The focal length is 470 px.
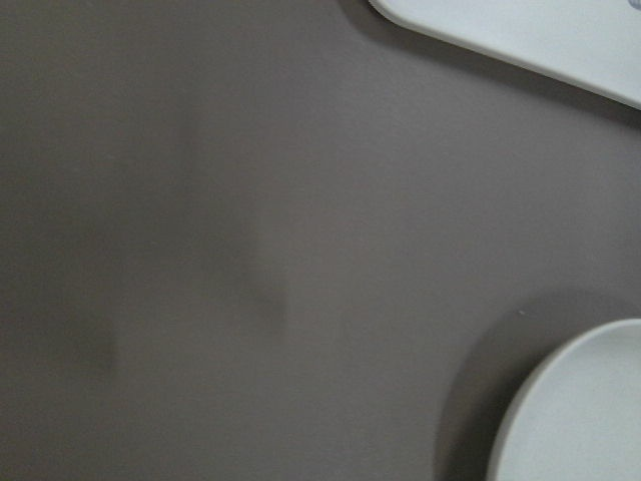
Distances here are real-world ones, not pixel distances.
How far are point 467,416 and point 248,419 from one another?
117mm

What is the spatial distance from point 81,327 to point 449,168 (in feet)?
0.637

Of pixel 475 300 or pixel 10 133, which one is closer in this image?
pixel 10 133

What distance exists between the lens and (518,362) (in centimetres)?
25.9

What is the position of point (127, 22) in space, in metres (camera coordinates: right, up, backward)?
(-0.086, 0.098, -0.206)

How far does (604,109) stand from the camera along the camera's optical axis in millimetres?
288

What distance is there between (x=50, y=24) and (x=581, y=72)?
0.917 ft

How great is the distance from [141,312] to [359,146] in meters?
0.130

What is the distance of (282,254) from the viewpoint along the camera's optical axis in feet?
0.729

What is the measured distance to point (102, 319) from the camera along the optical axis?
0.197 meters

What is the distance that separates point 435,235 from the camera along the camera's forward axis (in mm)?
247

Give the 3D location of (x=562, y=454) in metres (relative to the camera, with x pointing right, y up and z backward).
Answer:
(0.134, -0.117, -0.258)

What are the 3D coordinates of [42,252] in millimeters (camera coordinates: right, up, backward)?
(-115, -4, -191)

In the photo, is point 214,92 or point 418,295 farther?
point 418,295

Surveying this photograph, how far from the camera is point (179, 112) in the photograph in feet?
0.692

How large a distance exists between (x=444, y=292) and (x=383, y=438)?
8.1 centimetres

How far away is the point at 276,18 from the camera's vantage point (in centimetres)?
22.7

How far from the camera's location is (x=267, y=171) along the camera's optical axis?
0.728ft

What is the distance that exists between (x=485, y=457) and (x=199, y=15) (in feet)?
0.872

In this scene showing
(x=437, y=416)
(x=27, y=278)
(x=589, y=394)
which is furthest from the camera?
(x=589, y=394)

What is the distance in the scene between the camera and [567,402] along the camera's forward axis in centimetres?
26.0

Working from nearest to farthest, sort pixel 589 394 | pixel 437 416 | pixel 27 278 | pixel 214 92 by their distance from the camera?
pixel 27 278, pixel 214 92, pixel 437 416, pixel 589 394

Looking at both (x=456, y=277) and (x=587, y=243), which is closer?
(x=456, y=277)
